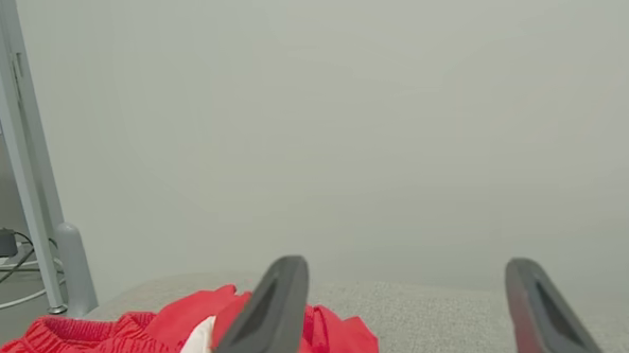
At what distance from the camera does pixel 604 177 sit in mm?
607

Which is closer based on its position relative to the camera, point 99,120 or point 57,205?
point 99,120

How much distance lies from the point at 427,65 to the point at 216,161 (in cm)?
33.5

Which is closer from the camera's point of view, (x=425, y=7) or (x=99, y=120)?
(x=425, y=7)

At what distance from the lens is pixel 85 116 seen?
2.792 ft

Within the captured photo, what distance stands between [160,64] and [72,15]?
0.451ft

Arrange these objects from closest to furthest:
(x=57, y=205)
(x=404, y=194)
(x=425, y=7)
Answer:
(x=425, y=7), (x=404, y=194), (x=57, y=205)

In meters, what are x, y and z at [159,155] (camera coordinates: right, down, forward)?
(-0.219, -0.027, 0.827)

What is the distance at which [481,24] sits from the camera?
2.016 ft

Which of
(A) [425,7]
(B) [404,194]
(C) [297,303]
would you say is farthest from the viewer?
(B) [404,194]

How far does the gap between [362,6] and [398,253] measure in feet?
1.09

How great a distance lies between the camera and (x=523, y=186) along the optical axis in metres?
0.65

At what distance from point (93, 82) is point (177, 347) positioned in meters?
0.61

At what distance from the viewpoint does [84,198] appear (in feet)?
2.96

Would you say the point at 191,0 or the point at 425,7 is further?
the point at 191,0

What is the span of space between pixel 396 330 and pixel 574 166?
0.39 m

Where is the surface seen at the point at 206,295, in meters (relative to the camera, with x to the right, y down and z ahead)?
(-0.073, 0.084, 0.375)

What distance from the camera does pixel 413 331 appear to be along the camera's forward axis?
0.36 meters

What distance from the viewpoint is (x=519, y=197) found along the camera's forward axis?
653 millimetres

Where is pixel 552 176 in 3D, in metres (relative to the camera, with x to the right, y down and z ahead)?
(0.305, -0.002, 0.630)

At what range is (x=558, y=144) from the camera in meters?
0.62

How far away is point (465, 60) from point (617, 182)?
248 millimetres

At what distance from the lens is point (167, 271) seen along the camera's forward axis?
89.6cm
